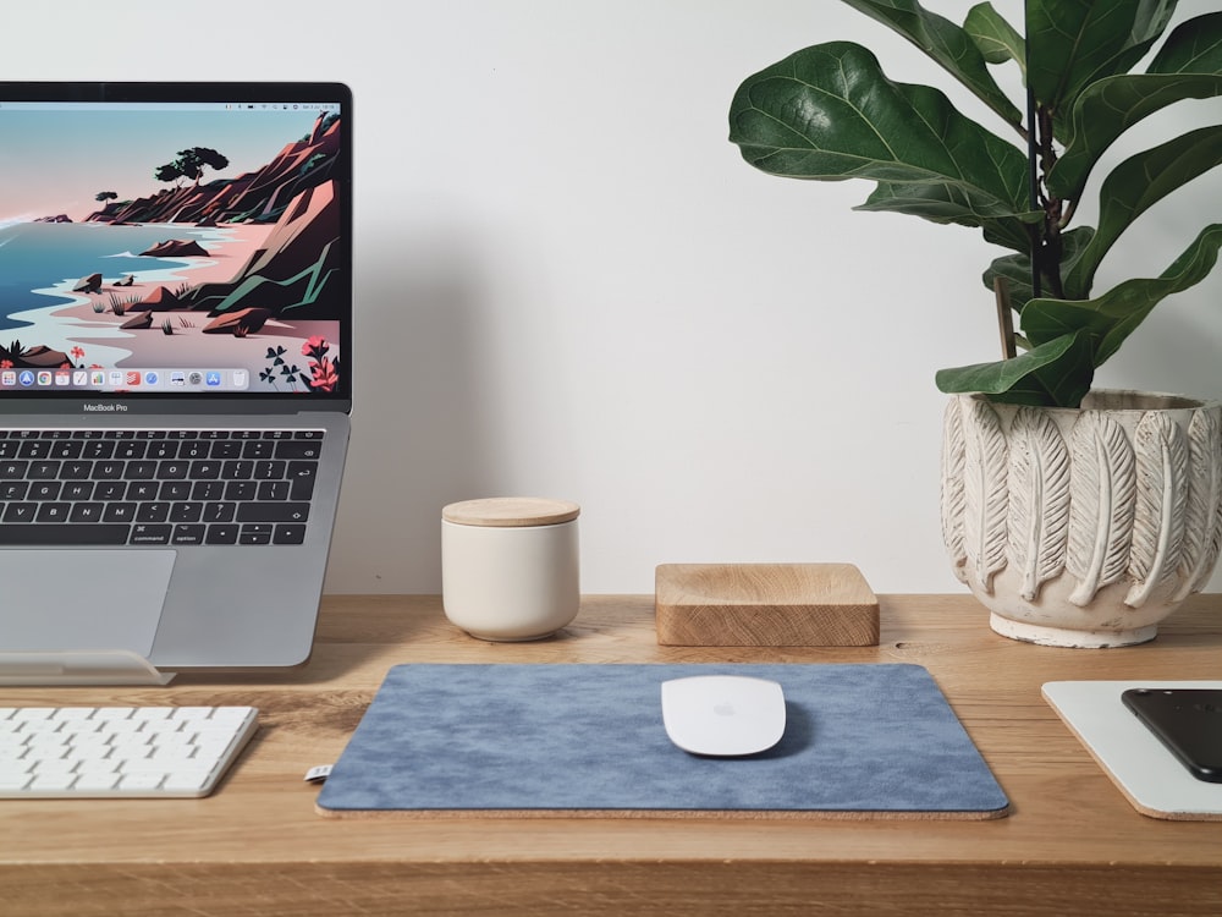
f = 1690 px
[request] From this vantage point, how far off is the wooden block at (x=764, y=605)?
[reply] The wooden block at (x=764, y=605) sits about 96.2 cm away.
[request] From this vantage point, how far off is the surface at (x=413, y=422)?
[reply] The surface at (x=413, y=422) sits about 113.0 cm away.
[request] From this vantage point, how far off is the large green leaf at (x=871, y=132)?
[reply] The large green leaf at (x=871, y=132) sits about 93.1 cm away.
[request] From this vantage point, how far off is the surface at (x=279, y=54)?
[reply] The surface at (x=279, y=54) sits about 110.2 cm away.
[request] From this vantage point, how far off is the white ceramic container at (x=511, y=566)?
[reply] The white ceramic container at (x=511, y=566) sits about 95.3 cm away.
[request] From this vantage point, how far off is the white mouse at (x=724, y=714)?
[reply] The white mouse at (x=724, y=714) sits about 81.2 cm away.
